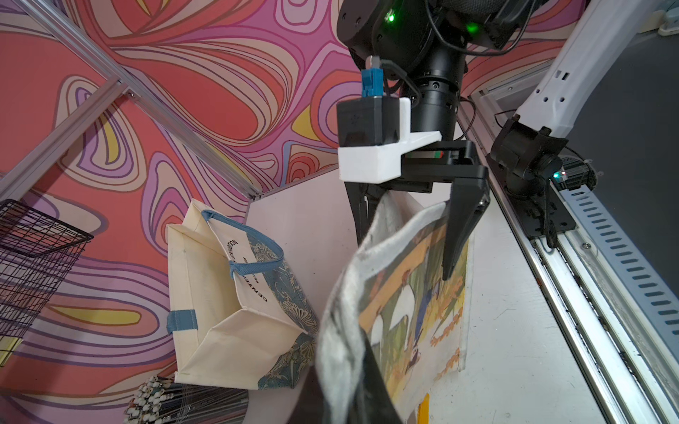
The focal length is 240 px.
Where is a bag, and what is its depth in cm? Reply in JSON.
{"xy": [241, 320], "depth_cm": 31.7}
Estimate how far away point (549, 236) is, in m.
0.39
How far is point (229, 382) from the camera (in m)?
0.35
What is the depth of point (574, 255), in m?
0.38
